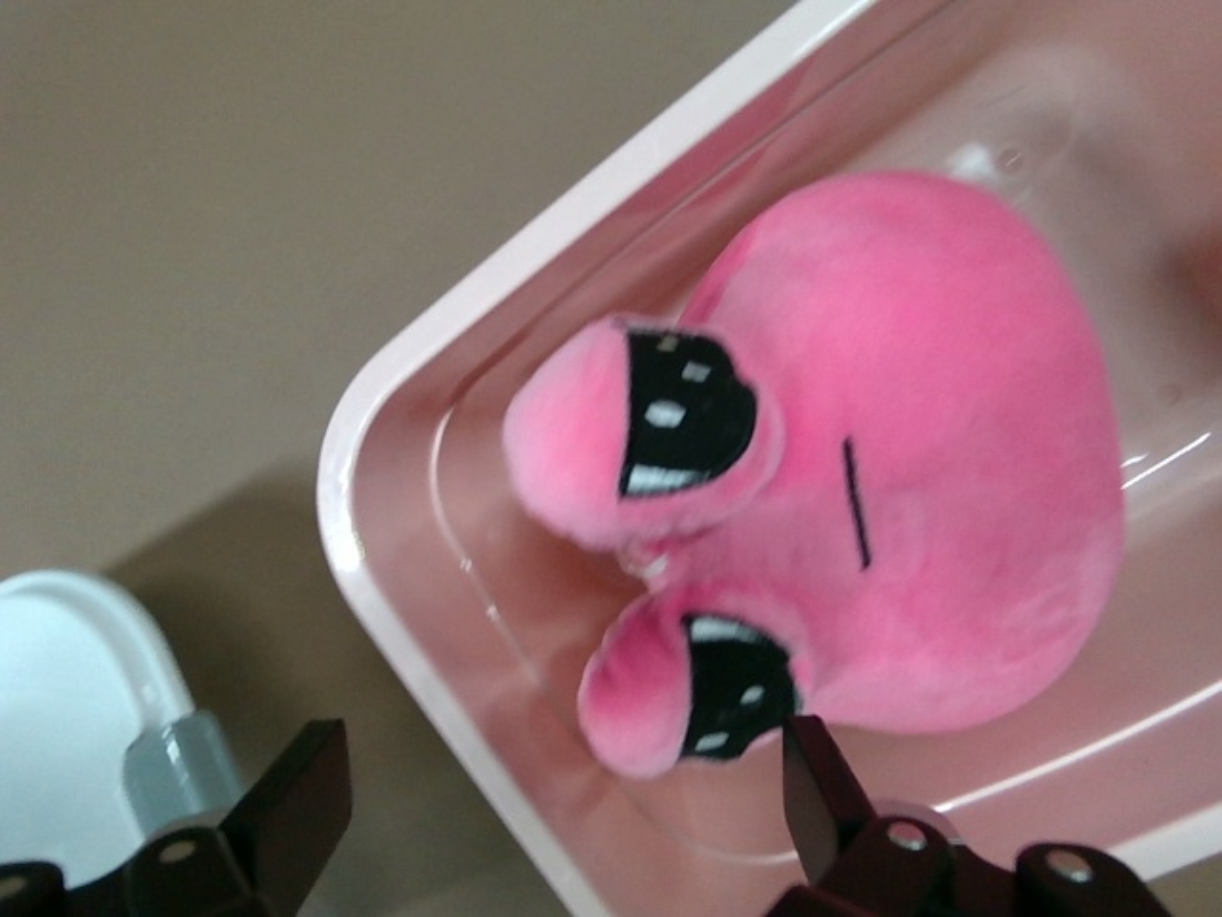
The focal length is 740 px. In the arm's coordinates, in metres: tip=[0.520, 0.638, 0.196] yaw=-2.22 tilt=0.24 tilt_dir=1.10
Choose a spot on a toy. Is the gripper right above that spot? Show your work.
Toy: at (850, 472)
Where the gripper would land: (591, 686)
Error right in the image ≈ 0.063 m
Error up in the image ≈ 0.051 m
Image right, in the arm's axes = (cos(yaw), sin(yaw)) = (cos(-2.22), sin(-2.22)) = (-0.605, -0.797)
Image up, in the arm's axes = (-sin(yaw), cos(yaw)) = (0.797, -0.605)
Move = error right * image right + error up * image up = 0.063 * (-0.605, -0.797) + 0.051 * (0.797, -0.605) = (0.003, -0.081) m
New position = tip + move = (0.520, 0.638) + (0.003, -0.081) = (0.523, 0.557) m
Length of the move = sqrt(0.003^2 + (-0.081)^2) = 0.081 m
Lined up (within 0.02 m)? 0.081 >= 0.02, so no
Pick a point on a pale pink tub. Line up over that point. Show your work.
Pale pink tub: at (1079, 109)
Where the gripper would land: (591, 686)
Error right in the image ≈ 0.155 m
Error up in the image ≈ 0.173 m
Image right, in the arm's axes = (cos(yaw), sin(yaw)) = (cos(-2.22), sin(-2.22)) = (-0.605, -0.797)
Image up, in the arm's axes = (-sin(yaw), cos(yaw)) = (0.797, -0.605)
Move = error right * image right + error up * image up = 0.155 * (-0.605, -0.797) + 0.173 * (0.797, -0.605) = (0.044, -0.228) m
New position = tip + move = (0.520, 0.638) + (0.044, -0.228) = (0.564, 0.410) m
Length of the move = sqrt(0.044^2 + (-0.228)^2) = 0.232 m
Lined up before moving (within 0.02 m)? 0.232 >= 0.02, so no
